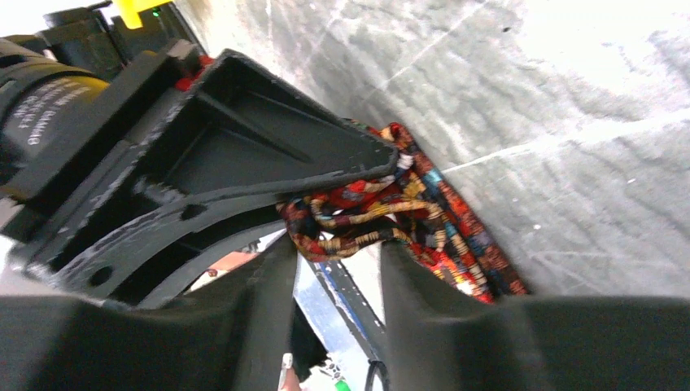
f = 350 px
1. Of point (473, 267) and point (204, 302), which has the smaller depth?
point (204, 302)
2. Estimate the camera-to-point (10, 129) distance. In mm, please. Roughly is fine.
~127 mm
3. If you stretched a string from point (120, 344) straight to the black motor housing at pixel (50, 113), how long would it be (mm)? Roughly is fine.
~129 mm
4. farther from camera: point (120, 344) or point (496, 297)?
point (496, 297)
